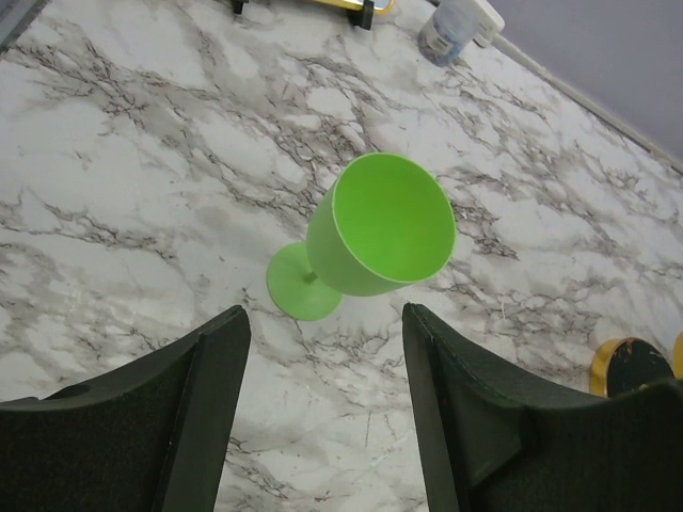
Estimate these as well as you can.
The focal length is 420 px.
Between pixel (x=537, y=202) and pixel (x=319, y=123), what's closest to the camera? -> pixel (x=319, y=123)
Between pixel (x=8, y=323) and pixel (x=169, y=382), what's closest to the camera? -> pixel (x=169, y=382)
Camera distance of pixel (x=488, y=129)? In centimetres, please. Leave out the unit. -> 56.0
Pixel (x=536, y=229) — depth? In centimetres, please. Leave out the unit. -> 54.4
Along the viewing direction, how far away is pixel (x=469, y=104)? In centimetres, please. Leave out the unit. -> 55.8
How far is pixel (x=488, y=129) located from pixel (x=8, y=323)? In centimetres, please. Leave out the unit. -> 55.3
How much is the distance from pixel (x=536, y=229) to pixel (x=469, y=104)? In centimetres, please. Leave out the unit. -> 19.0
